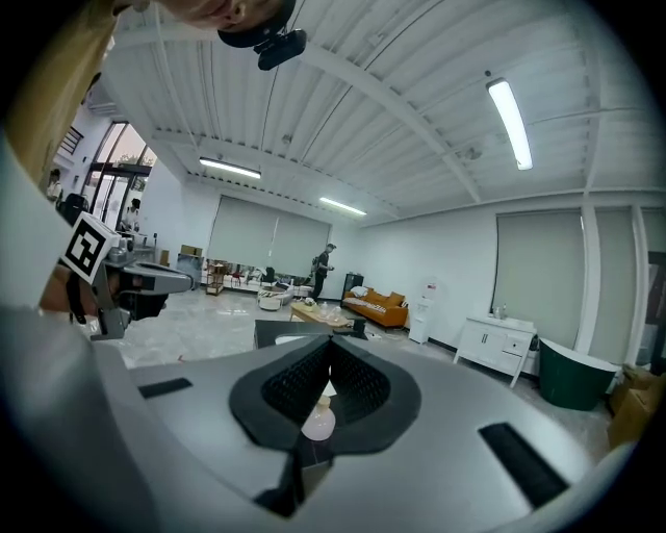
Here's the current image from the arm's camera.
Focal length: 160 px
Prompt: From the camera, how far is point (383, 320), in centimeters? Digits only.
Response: 305.1

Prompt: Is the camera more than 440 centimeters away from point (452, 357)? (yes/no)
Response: no

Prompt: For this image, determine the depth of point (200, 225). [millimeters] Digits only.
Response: 3420

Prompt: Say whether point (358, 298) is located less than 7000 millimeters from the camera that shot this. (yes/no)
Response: yes

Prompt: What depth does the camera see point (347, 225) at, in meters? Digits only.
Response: 5.170

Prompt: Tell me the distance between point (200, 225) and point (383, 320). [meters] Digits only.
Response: 5.099

